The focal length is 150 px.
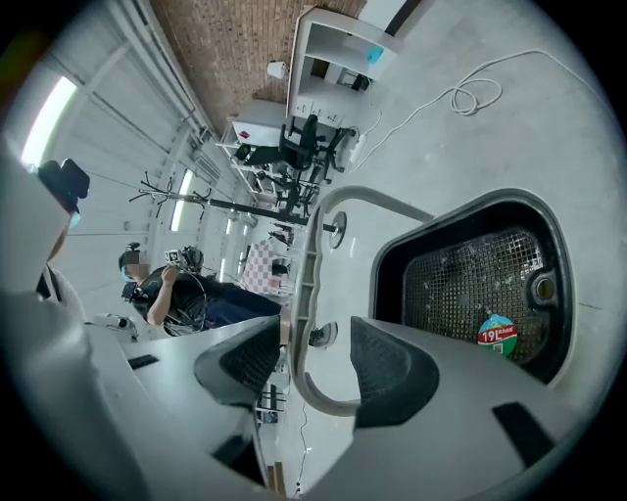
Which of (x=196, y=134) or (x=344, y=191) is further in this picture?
(x=196, y=134)

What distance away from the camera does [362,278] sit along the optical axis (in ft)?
2.150

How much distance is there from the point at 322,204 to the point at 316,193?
244.4cm

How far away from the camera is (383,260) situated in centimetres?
24.5

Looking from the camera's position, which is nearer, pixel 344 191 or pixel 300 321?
pixel 300 321

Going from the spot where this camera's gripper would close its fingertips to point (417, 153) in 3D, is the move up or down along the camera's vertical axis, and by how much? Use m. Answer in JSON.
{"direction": "up", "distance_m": 0.400}

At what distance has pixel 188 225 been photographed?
3107mm

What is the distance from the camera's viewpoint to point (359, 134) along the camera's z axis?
102.8cm

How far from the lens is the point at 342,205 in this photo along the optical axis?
3.700ft

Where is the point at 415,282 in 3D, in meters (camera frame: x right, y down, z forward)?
(0.190, 0.065, 0.236)

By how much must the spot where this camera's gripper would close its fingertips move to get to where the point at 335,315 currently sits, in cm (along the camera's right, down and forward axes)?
(14.3, 35.9, 72.2)

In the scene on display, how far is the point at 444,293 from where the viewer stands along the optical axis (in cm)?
17.8

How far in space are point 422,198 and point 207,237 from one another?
4.984m

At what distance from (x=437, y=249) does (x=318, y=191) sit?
227.6 cm

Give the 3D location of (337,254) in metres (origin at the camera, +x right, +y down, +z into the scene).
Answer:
(0.174, 0.056, 1.024)

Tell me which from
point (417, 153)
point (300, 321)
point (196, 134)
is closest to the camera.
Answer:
point (300, 321)

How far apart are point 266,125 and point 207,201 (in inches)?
61.29

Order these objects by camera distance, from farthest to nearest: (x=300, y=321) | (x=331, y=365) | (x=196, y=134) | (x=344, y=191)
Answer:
(x=196, y=134) → (x=331, y=365) → (x=344, y=191) → (x=300, y=321)

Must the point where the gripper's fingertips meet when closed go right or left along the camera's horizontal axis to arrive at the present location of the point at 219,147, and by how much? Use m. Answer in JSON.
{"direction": "left", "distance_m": 2.363}

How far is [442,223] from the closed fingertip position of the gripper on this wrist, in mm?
187

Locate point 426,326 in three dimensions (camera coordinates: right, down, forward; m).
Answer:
(0.189, 0.132, 0.191)

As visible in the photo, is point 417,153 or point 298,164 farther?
point 298,164

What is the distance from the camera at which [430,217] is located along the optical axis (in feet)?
0.501

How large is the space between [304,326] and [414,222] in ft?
1.612

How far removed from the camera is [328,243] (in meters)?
1.261

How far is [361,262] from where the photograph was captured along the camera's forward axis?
2.301 ft

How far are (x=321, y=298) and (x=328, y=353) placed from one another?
1.394 feet
